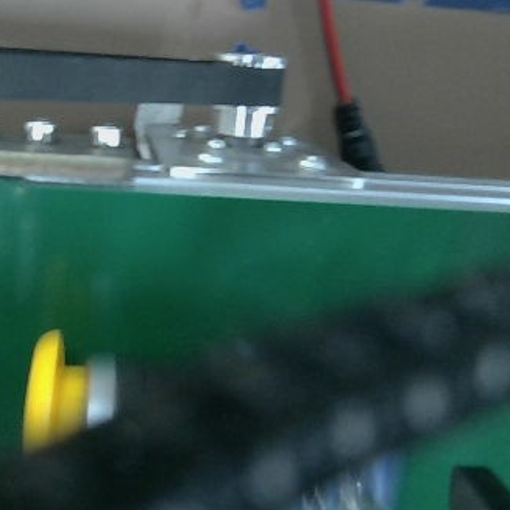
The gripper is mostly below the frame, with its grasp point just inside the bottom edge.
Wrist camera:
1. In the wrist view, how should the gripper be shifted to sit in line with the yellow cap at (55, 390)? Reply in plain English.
Move 3.7 cm left and 2.2 cm up.
